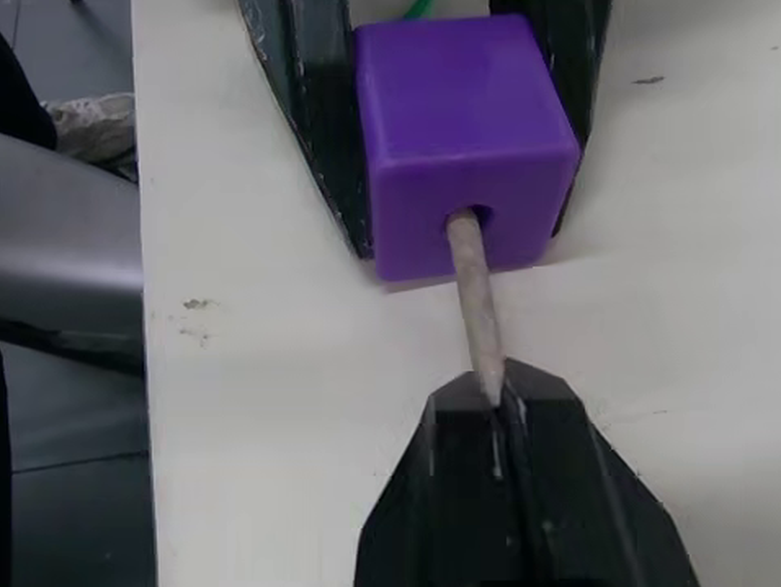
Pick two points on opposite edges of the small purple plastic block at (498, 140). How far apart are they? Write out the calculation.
Actual size ≈ 3.0 cm
Endpoints: (366, 154), (572, 133)
Size in pixels = sqrt((572 - 366)^2 + (154 - 133)^2) = 207 px
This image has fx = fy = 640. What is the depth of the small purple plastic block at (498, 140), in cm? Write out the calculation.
Distance from the camera = focal length * actual size / size in pixels = 640 * 3.0 / 207 = 9.3 cm
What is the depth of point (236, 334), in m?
0.108
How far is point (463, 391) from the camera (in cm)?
8.8
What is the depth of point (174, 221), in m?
0.117
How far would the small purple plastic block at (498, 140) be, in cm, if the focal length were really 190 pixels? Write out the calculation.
Distance from the camera = focal length * actual size / size in pixels = 190 * 3.0 / 207 = 2.8 cm
